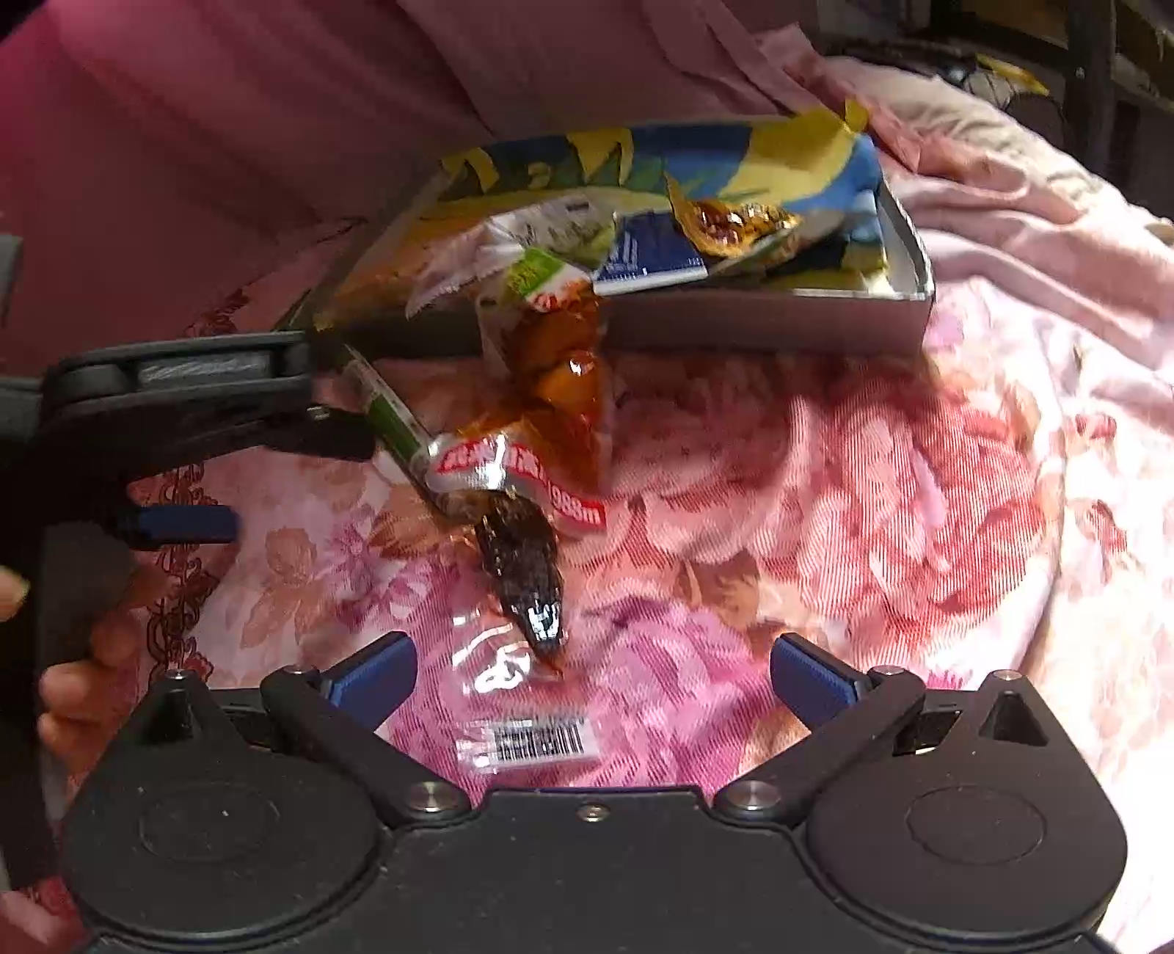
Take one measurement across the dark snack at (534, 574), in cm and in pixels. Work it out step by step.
Actual size ≈ 2.3 cm
Edges: (493, 584), (557, 569)
Size in the image = √((557 - 493)² + (584 - 569)²) = 66 px
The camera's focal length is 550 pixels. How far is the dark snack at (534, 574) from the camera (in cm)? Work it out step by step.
Distance = focal length × actual size / size in the image = 550 × 2.3 / 66 = 19.2 cm
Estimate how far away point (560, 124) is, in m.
0.488
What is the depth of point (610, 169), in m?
0.366
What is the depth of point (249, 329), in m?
0.343
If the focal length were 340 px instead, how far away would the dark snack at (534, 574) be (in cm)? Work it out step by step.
Distance = focal length × actual size / size in the image = 340 × 2.3 / 66 = 11.8 cm
